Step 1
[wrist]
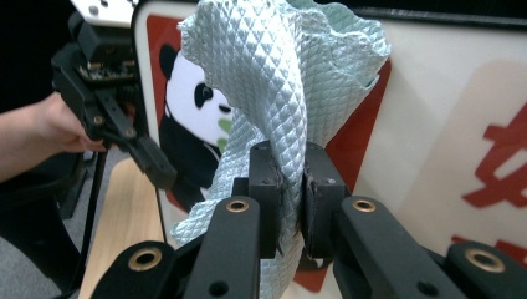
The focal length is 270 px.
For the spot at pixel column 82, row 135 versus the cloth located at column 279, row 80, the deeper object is the spot at pixel column 82, row 135.
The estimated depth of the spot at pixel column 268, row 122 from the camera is 8.5 centimeters.
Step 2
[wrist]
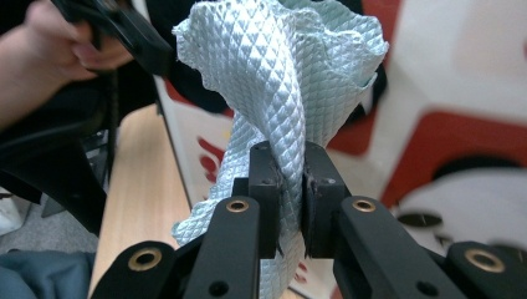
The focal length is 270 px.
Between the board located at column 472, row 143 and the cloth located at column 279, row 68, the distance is 7.6 centimeters.
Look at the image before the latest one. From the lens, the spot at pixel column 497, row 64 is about 8.0 centimeters away.
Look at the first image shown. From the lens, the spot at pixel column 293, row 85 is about 7.7 centimeters away.
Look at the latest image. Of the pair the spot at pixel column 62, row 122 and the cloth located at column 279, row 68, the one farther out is the spot at pixel column 62, row 122.
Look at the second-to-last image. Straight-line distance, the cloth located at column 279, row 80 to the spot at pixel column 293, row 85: 0.4 centimeters.
